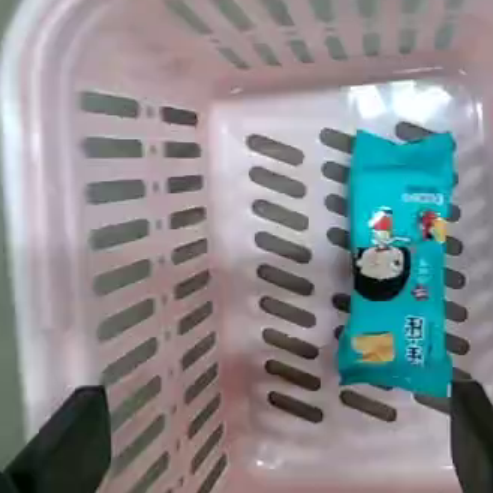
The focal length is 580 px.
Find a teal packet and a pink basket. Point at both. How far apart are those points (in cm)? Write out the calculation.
Teal packet: pixel (399, 182), depth ≈ 28.5 cm
Pink basket: pixel (192, 69), depth ≈ 27.6 cm
Offset across the image ≈ 11.3 cm
Depth offset = 28.5 - 27.6 = 0.9 cm
Total distance = sqrt(offset across the image^2 + depth offset^2) = sqrt(11.3^2 + 0.9^2) = 11.3 cm
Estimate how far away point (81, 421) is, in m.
0.125
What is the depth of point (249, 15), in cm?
21.8
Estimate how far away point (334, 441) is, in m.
0.325
